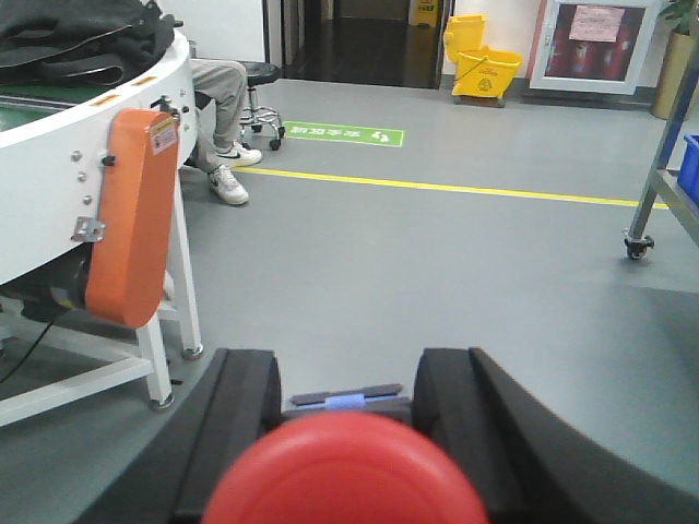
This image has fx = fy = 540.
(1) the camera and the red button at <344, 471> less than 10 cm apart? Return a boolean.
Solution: true
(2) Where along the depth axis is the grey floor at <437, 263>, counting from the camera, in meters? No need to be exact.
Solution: about 2.09 m
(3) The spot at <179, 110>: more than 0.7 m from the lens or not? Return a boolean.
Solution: true
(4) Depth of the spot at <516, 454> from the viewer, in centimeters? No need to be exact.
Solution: about 9 cm
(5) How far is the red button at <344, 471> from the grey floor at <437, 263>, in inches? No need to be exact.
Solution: about 81 in
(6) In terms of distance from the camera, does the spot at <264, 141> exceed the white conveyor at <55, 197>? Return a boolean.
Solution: true
